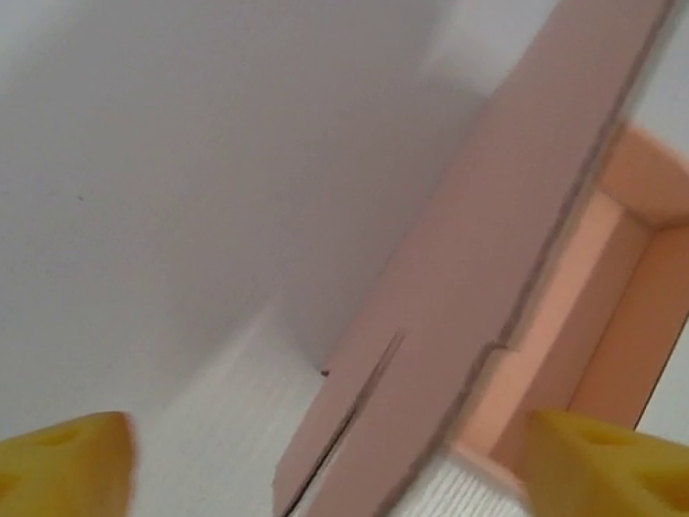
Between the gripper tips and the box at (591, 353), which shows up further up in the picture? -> The box at (591, 353)
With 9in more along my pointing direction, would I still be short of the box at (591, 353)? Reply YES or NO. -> NO
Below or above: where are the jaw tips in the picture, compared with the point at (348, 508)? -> Above
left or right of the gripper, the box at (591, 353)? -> Right
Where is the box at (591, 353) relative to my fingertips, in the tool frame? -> Right by 4.9in, down by 3.2in, forward by 5.1in
